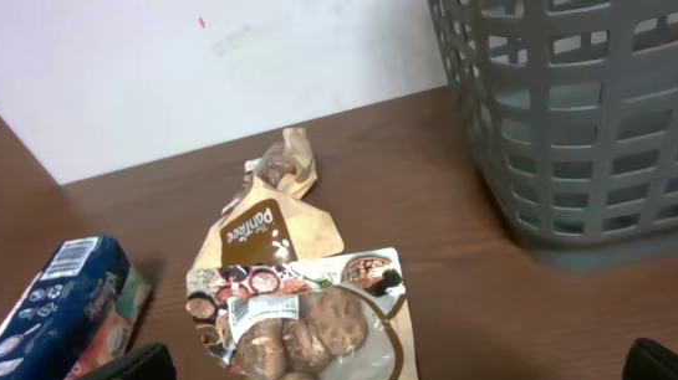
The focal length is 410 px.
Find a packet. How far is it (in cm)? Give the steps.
Location: (316, 339)
Opposite edges: (227, 367), (413, 346)
Apparent size = sqrt((413 - 227)**2 + (367 - 346)**2) = 187 px
Physical size ~ 12.3 cm
Distance = focal length * physical size / apparent size = 410 * 12.3 / 187 = 27.0 cm
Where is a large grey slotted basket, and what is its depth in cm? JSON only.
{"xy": [606, 87], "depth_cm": 17.4}
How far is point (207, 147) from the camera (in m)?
0.65
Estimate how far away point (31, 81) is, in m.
0.58
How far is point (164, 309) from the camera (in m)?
0.37
